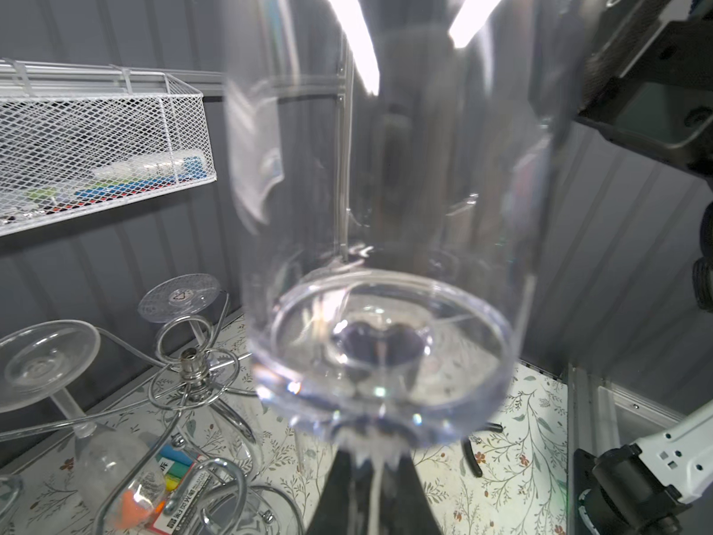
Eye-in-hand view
<question>how far away is the point at x=76, y=504 from the point at x=674, y=333
Use cm. Just the number.</question>
<answer>102.2</answer>
<question>How much further away from here is the point at x=674, y=333 than the point at x=125, y=106 in cm? Just the number.</question>
<answer>20.2</answer>
<question>Say the depth of the point at x=647, y=252. Use cm. Just the number.</question>
<answer>52.3</answer>
<question>Depth order question: does the point at x=702, y=79 come after the point at x=112, y=128 going away from the camera? Write 1 for yes and 0 for no.</question>
<answer>0</answer>
